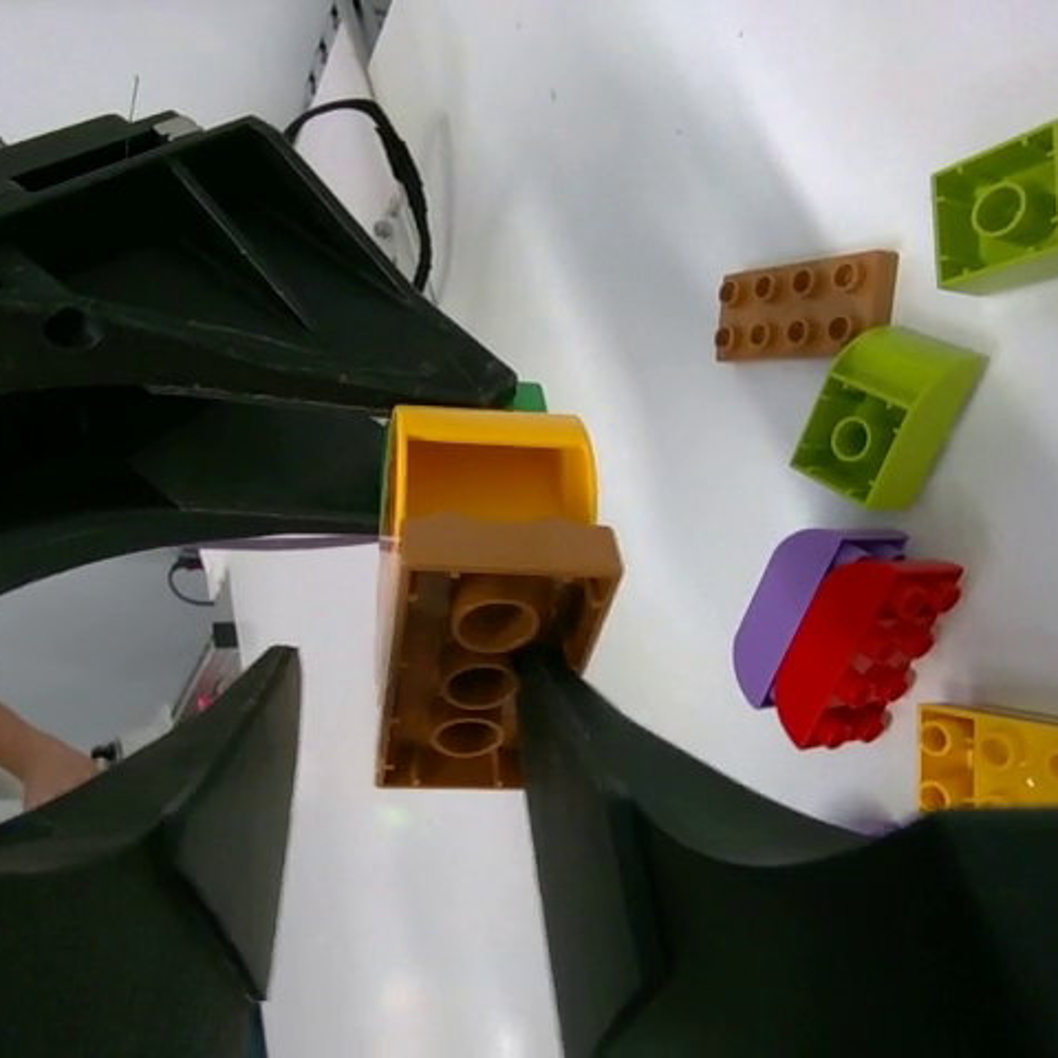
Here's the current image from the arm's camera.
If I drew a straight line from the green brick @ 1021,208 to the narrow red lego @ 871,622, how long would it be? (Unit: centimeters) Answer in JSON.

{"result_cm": 11.1}

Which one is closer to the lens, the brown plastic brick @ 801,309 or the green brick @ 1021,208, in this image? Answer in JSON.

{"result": "green brick"}

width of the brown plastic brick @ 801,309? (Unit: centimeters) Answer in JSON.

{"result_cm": 3.1}

